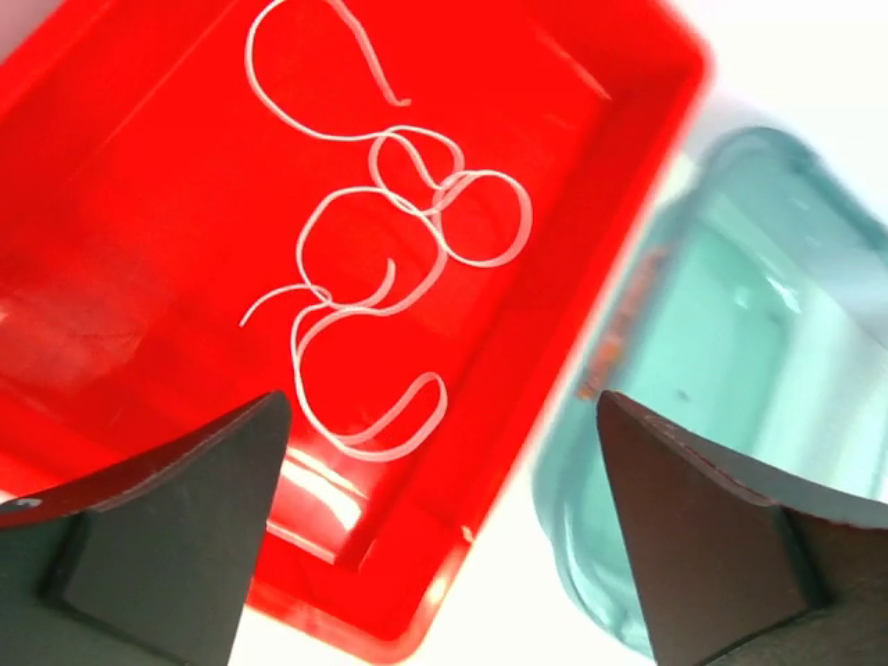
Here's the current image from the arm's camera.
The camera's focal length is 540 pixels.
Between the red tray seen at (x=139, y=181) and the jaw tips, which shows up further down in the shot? the jaw tips
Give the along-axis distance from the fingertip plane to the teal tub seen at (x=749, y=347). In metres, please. 0.222
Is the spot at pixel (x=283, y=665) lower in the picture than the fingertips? yep
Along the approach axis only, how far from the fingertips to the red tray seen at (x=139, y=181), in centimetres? 18.6
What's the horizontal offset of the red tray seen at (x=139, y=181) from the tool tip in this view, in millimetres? 162 left
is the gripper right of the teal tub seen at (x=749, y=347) nope
